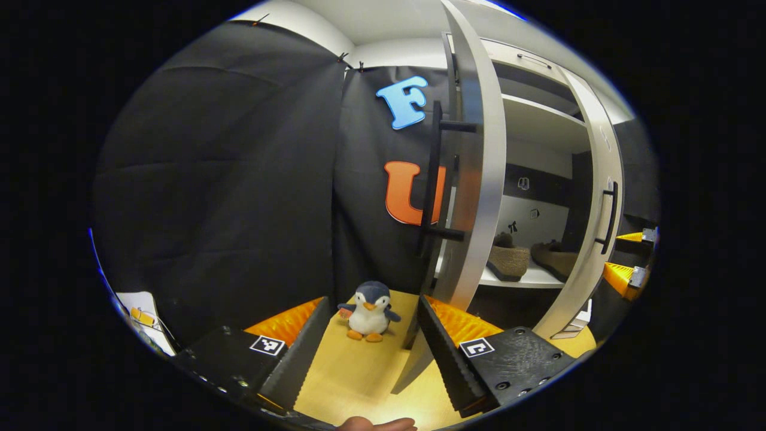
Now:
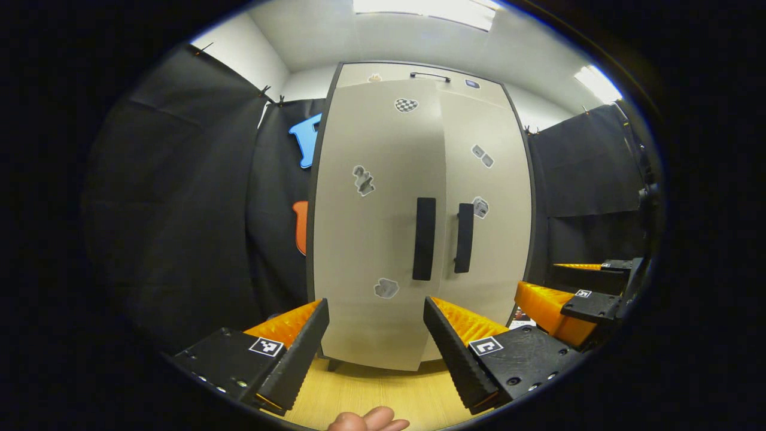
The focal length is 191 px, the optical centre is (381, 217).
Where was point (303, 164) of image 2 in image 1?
[395, 125]
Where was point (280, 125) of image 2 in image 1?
[365, 88]
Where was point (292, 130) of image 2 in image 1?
[379, 93]
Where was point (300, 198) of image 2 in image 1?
[392, 158]
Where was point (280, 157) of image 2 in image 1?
[369, 117]
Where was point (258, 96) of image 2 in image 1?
[337, 61]
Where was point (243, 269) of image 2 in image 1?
[325, 229]
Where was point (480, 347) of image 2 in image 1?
on the gripper
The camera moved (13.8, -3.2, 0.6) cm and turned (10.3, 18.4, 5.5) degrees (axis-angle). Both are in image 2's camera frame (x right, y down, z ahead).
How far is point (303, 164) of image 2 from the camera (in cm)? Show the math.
Same point in image 1: (395, 125)
Lens distortion: too large to triangulate
Depth ≈ 84.3 cm
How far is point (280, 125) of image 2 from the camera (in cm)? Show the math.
Same point in image 1: (365, 88)
Lens distortion: too large to triangulate
Depth ≈ 82.8 cm
